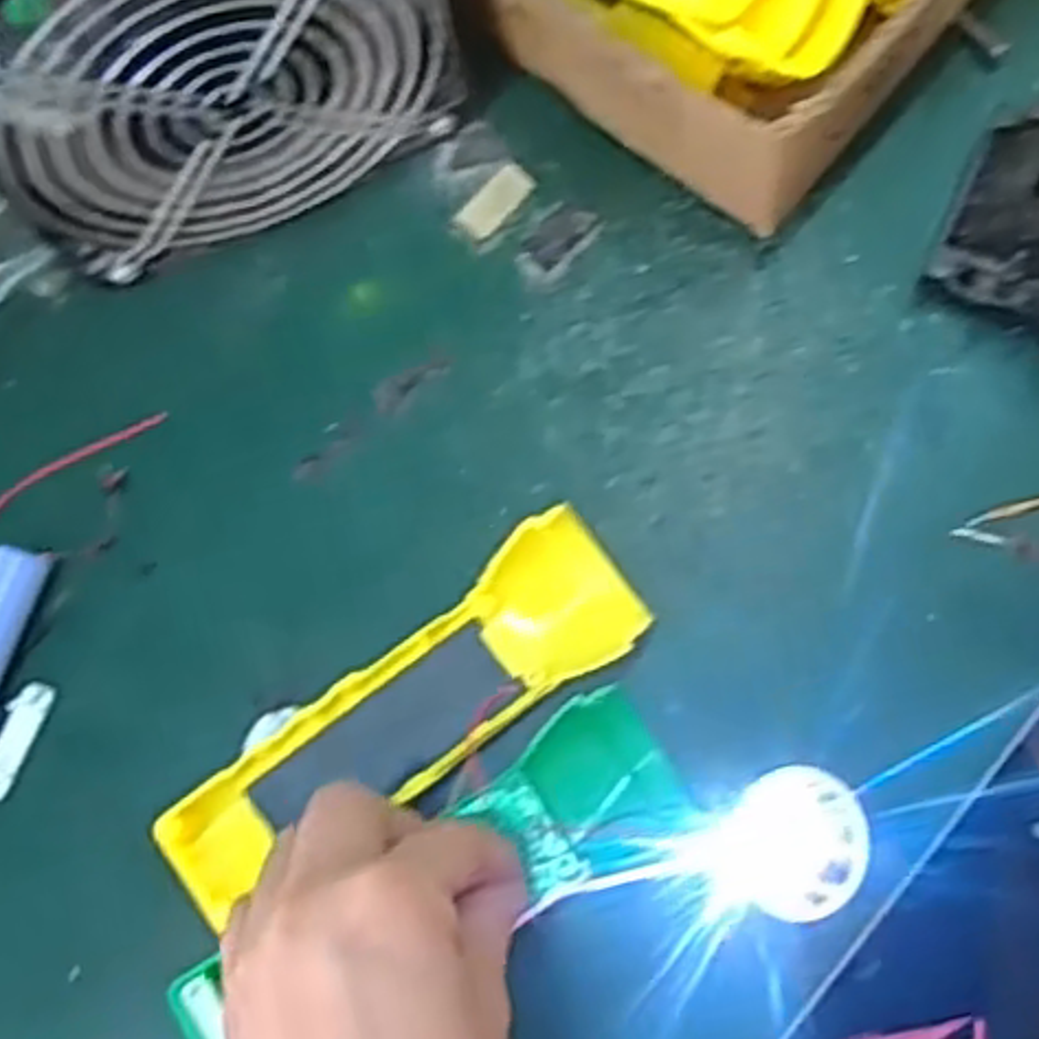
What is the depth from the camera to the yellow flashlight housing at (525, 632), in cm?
41.0
